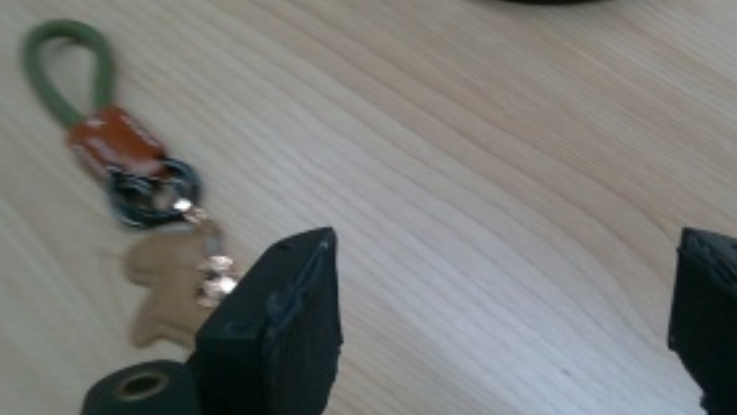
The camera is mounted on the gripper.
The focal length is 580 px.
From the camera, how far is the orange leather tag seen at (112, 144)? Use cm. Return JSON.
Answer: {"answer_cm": 21.5}
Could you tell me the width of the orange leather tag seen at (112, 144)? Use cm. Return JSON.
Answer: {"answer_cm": 2.4}
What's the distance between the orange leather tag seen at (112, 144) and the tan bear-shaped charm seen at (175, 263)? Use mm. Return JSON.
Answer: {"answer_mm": 54}
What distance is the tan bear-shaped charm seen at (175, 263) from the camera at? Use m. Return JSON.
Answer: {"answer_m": 0.204}
